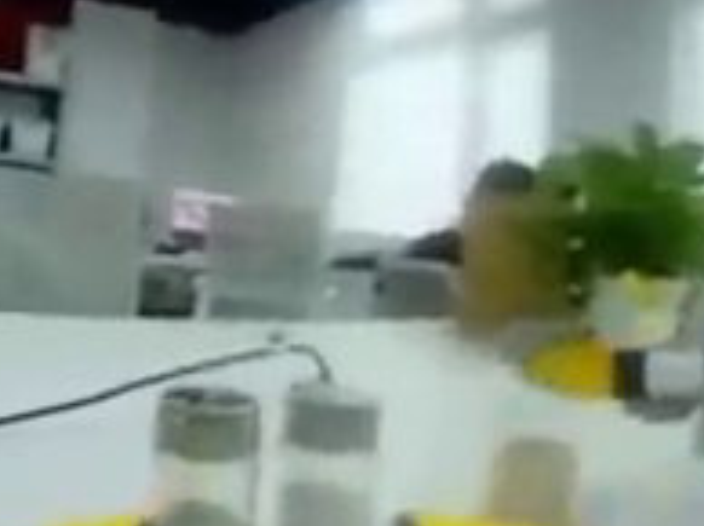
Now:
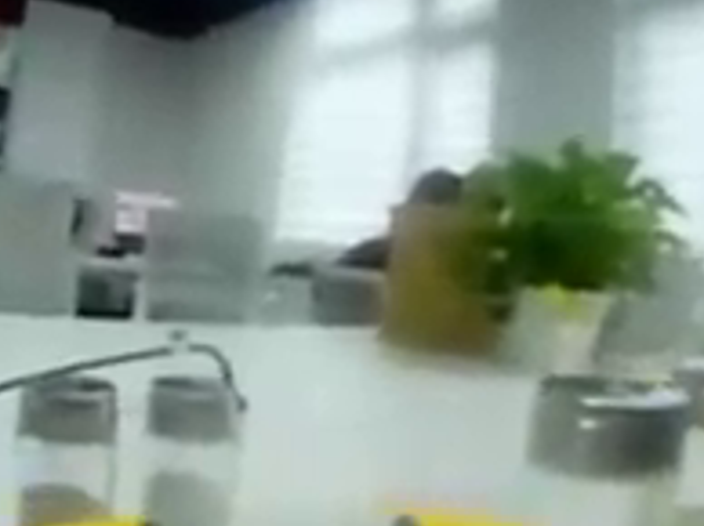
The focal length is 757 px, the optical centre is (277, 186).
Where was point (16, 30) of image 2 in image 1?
[65, 31]
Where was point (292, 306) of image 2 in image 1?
[352, 300]
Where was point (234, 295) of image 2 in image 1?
[295, 290]
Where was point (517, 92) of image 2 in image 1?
[571, 79]
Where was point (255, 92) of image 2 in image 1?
[308, 85]
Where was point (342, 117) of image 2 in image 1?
[397, 108]
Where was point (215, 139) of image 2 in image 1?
[269, 134]
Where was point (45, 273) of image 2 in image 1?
[106, 273]
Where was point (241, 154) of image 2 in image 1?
[295, 148]
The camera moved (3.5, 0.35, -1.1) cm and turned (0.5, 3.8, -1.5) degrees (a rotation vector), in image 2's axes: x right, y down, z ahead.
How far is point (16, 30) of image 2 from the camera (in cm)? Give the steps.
Match in image 1: (65, 31)
Lens distortion: too large to triangulate
Depth by eye ≈ 522.8 cm
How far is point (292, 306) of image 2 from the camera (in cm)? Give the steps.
Match in image 1: (352, 300)
Lens distortion: small
Without the rotation = (352, 300) rotated by (-0.5, -3.8, 1.5) degrees = (299, 308)
Shift in x = 299 - 292 = 7 px, too small to triangulate
Depth by eye ≈ 353.9 cm
